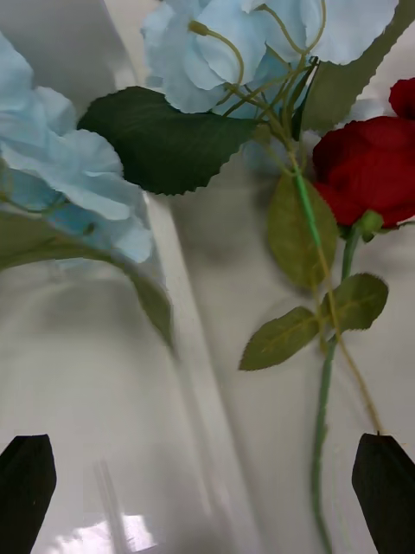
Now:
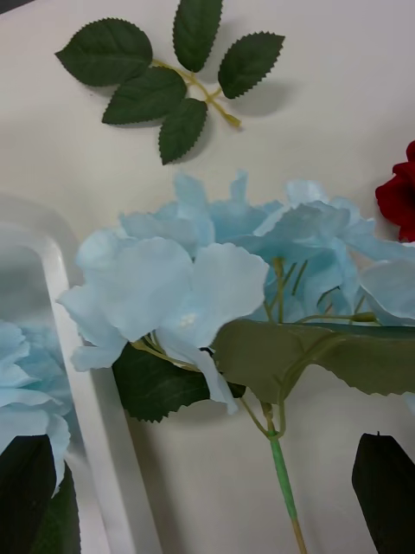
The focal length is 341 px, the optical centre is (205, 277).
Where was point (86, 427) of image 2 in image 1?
[158, 228]
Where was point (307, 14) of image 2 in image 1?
out of view
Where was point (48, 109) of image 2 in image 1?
out of view
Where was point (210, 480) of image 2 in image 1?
[238, 312]
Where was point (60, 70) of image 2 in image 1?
out of view
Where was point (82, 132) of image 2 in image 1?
out of view
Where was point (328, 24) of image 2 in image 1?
out of view
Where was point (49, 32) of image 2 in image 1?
out of view
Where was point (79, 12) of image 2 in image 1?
out of view
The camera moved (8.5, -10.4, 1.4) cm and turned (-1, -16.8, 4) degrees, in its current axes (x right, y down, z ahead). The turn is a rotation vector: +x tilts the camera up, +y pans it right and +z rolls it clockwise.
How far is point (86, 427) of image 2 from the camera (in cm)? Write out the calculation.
In image 1: (158, 228)
Lens distortion: small
Corrected for the turn = (158, 228) rotated by (1, 16.8, -4) degrees = (255, 222)
Disparity in y = 222 - 427 = -205 px
Pixels from centre = 222 - 277 = -55 px
Depth = (focal length * move down - pixels from centre * move ahead) / disparity = (341 * (-10.4) - (-55) * 1.4) / (-205) = (-3546.4 - (-77)) / (-205) = -3469.4 / (-205) = 16.9 cm
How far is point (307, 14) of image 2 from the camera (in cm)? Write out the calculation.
In image 1: out of view, so can't triangulate
Depth ≈ 22.3 cm
